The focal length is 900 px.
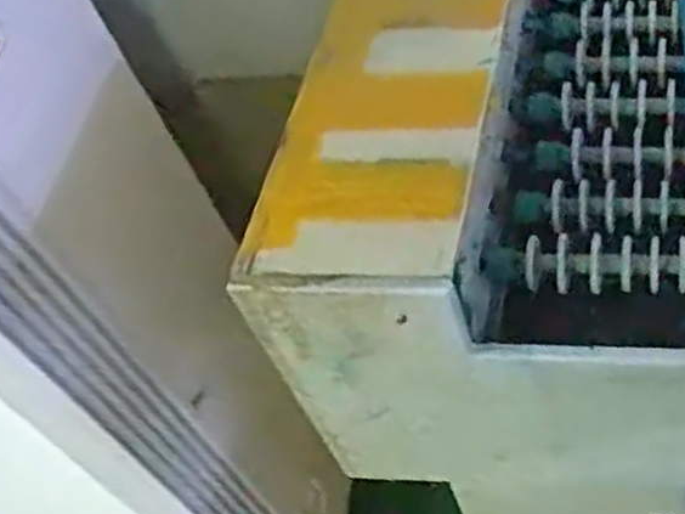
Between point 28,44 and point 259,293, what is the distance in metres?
0.455

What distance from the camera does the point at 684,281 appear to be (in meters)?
0.610

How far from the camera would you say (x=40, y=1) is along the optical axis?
94.2 centimetres

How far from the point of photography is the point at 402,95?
2.242 ft

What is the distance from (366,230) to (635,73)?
0.304 meters

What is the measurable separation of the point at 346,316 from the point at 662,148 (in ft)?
0.935

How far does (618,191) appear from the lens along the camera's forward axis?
0.671 metres

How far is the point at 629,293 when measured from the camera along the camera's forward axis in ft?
2.061

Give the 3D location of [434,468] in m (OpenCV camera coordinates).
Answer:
(0.081, 0.186, 0.790)

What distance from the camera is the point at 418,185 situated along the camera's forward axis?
633 millimetres

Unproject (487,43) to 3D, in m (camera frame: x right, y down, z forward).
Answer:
(0.115, -0.167, 0.711)

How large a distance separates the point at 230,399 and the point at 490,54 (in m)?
0.705

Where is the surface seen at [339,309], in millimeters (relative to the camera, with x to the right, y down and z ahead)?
(1, 34, 599)

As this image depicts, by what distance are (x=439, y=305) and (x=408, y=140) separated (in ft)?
0.479

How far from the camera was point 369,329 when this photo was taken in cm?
61.0

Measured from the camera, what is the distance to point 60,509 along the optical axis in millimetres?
1742

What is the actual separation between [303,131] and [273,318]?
143 mm

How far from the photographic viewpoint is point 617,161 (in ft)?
2.257
